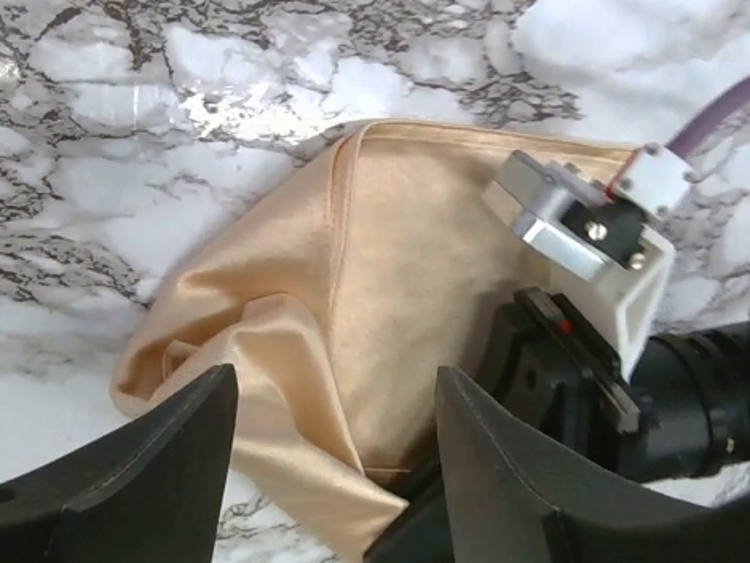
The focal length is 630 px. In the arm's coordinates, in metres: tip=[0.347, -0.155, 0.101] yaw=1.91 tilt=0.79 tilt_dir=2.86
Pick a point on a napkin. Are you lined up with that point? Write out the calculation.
Napkin: at (310, 279)
Where the gripper would land if it went straight down: (226, 306)
Gap right in the picture ≈ 0.033 m
Gap up in the picture ≈ 0.005 m
Picture right, in the arm's axes = (cos(yaw), sin(yaw)) = (cos(1.91), sin(1.91)) = (-0.333, 0.943)
Picture up, in the arm's axes = (-sin(yaw), cos(yaw)) = (-0.943, -0.333)
Move = gap right × picture right + gap up × picture up = 0.033 × (-0.333, 0.943) + 0.005 × (-0.943, -0.333) = (-0.016, 0.029) m
Target = tip + move = (0.347, -0.155) + (-0.016, 0.029) = (0.331, -0.126) m
Length of the move = √((-0.016)² + 0.029²) = 0.033 m
Lined up (within 0.02 m)? 0.033 ≥ 0.02, so no
